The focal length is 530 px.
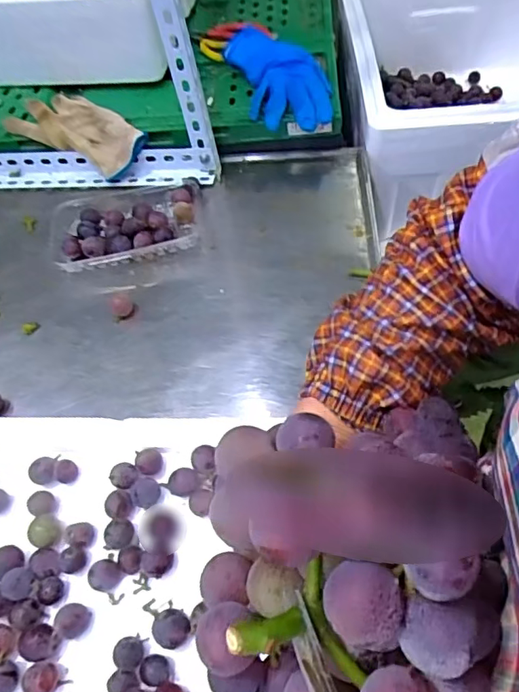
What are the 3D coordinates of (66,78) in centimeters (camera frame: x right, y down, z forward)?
(-28.0, -38.8, 79.0)

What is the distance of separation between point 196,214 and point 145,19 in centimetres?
24.8

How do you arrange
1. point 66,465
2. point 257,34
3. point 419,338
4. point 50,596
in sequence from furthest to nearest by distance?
point 257,34 → point 66,465 → point 50,596 → point 419,338

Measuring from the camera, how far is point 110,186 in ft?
2.350

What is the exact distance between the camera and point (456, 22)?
876 millimetres

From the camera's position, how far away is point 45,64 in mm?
777

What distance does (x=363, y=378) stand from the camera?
1.106ft

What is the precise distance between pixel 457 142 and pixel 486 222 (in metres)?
0.415

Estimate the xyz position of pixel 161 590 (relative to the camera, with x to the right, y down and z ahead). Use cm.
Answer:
(-7.8, 19.5, 41.9)

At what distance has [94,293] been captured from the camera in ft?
2.054

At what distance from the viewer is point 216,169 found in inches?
27.64

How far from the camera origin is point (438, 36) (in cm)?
89.8

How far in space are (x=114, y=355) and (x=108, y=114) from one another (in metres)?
0.349

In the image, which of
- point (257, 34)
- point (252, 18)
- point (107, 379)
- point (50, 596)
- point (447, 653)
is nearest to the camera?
point (447, 653)

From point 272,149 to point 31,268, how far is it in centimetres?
34.3

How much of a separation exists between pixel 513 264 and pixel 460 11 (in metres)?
0.785

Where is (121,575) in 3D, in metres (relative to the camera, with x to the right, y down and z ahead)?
(-0.110, 0.183, 0.422)

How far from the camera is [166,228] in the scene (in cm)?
64.4

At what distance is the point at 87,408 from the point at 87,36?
49.6 centimetres

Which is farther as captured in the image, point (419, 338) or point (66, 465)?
point (66, 465)

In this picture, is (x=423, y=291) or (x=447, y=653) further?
(x=423, y=291)

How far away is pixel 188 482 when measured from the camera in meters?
0.450
